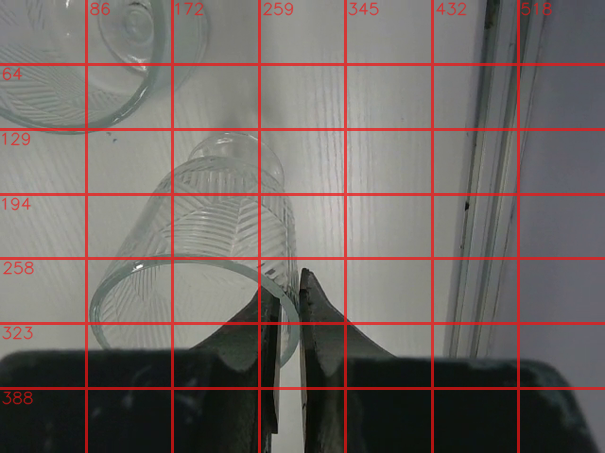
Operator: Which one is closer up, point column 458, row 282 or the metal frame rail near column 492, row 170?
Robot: the metal frame rail near column 492, row 170
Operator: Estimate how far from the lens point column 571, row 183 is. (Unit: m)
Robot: 0.224m
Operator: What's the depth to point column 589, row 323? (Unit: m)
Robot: 0.226m
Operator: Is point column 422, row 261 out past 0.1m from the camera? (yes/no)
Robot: yes
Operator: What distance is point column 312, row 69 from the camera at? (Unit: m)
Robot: 0.214m
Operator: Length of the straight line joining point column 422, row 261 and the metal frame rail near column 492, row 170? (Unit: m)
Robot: 0.081m
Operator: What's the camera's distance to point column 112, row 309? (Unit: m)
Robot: 0.125m
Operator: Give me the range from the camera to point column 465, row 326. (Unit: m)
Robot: 0.311m
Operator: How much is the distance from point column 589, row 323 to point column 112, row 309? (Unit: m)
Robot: 0.264m
